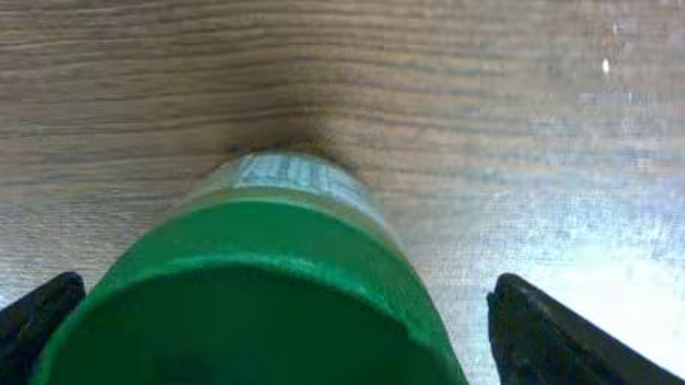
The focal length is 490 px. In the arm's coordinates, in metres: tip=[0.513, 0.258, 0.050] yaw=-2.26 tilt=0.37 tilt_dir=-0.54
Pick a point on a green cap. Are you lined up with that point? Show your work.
Green cap: at (259, 306)
Going straight down, the gripper lands at: (282, 300)
Error right in the image ≈ -0.001 m
Error up in the image ≈ 0.012 m
Image right, in the arm's axes = (cos(yaw), sin(yaw)) = (cos(-2.26), sin(-2.26)) = (-0.636, -0.772)
Image up, in the arm's axes = (-sin(yaw), cos(yaw)) = (0.772, -0.636)
Move = error right · image right + error up · image up = -0.001 · (-0.636, -0.772) + 0.012 · (0.772, -0.636) = (0.010, -0.007) m
Target = tip + move = (0.513, 0.258) + (0.010, -0.007) = (0.523, 0.251) m
Length of the move = √(0.010² + (-0.007)²) = 0.012 m
Lined up (within 0.02 m)? 0.012 < 0.02, so yes
